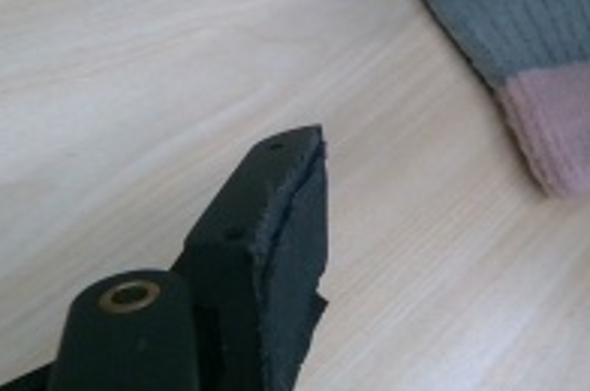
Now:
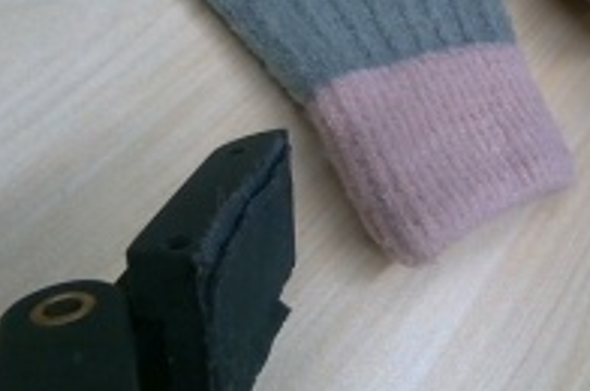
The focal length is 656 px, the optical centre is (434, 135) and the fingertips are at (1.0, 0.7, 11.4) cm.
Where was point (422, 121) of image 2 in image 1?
[572, 106]
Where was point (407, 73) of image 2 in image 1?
[563, 74]
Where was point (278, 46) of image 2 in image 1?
[483, 48]
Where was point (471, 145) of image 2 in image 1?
out of view
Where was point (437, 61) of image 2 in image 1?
[581, 68]
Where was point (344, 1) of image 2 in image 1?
[522, 23]
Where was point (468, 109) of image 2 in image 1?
out of view
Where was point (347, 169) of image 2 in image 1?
[525, 132]
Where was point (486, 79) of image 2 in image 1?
out of view
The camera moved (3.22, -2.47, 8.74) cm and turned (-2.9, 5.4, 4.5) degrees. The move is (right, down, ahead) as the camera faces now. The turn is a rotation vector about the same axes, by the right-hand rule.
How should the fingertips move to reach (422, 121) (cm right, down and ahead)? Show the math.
In image 1: (572, 106)
Lens distortion: small
Without the rotation = (572, 106) rotated by (2.9, -5.4, -4.5) degrees = (505, 65)
Shift in x = 505 - 422 = 83 px
Pixels from centre = 505 - 434 = 71 px
Depth = (focal length * move right - pixels from centre * move ahead) / shift = (656 * 3.22 - 71 * 8.74) / 83 = (2112.32 - 620.54) / 83 = 1491.78 / 83 = 18.0 cm
Right of the camera = (x - centre x) * depth / focal length = (422 - 434) * 18.0 / 656 = -0.3 cm
Down from the camera = (y - centre y) * depth / focal length = (121 - 135) * 18.0 / 656 = -0.4 cm
From the fingertips = (right, down, depth) - fingertips = (-0.3, -0.4, 18.0) - (1.0, 0.7, 11.4) = (-1.3, -1.1, 6.6) cm
Between the fingers? no
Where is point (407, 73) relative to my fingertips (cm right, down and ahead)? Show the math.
In image 1: (563, 74)
Lens distortion: small
Without the rotation = (563, 74) rotated by (2.9, -5.4, -4.5) degrees = (494, 34)
Shift in x = 494 - 407 = 87 px
Pixels from centre = 494 - 434 = 60 px
Depth = (focal length * move right - pixels from centre * move ahead) / shift = (656 * 3.22 - 60 * 8.74) / 87 = (2112.32 - 524.4) / 87 = 1587.92 / 87 = 18.3 cm
Right of the camera = (x - centre x) * depth / focal length = (407 - 434) * 18.3 / 656 = -0.8 cm
Down from the camera = (y - centre y) * depth / focal length = (73 - 135) * 18.3 / 656 = -1.7 cm
From the fingertips = (right, down, depth) - fingertips = (-0.8, -1.7, 18.3) - (1.0, 0.7, 11.4) = (-1.8, -2.4, 6.9) cm
Between the fingers? no
